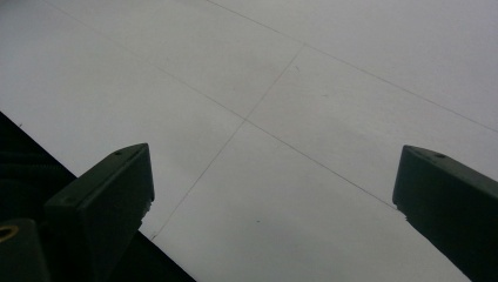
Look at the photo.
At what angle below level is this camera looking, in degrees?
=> 67°.
